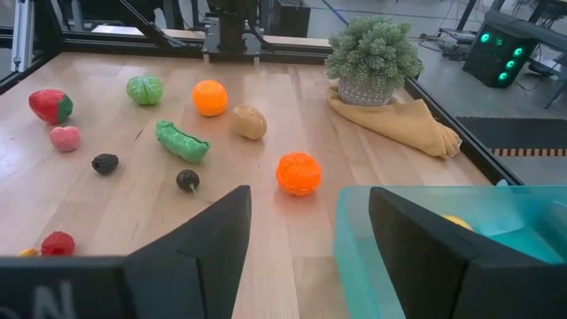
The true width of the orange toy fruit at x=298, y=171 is 5.0 cm.
